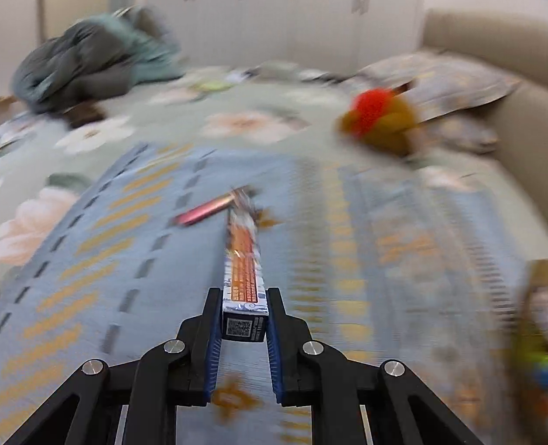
Can you tell how far the surface at 272,147 is from the camera? Answer: 47.8 centimetres
How far away does the blue patterned blanket at 167,286 sit from the point where this was shot? Answer: 22.6 centimetres
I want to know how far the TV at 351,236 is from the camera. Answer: Not in frame
Estimate how far from the lens the surface at 363,114 is. Answer: 49.9 centimetres
